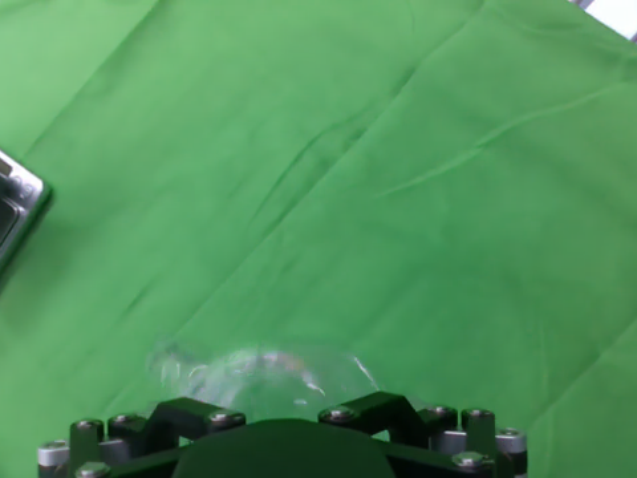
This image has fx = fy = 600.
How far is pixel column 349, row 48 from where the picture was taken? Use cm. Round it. 38 centimeters.
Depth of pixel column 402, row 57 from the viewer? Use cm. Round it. 37 centimeters.
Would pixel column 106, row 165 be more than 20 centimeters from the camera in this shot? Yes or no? Yes.
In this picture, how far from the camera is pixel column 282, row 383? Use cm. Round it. 36 centimeters.
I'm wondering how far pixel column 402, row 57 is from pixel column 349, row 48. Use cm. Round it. 3 centimeters.
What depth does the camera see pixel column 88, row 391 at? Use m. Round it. 0.39 meters.
